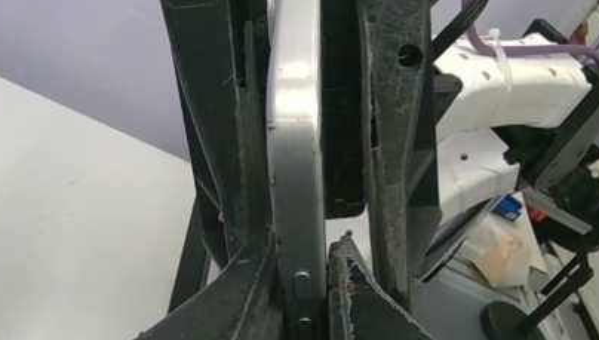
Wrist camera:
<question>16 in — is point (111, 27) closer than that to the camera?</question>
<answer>No.</answer>
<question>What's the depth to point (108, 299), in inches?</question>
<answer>23.3 in.</answer>
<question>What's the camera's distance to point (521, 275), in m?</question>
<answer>1.013 m.</answer>
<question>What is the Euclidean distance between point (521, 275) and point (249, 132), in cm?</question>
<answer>91.9 cm.</answer>
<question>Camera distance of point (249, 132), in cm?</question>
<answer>19.2 cm.</answer>
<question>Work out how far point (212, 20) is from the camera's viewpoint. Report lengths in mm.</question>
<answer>199 mm.</answer>
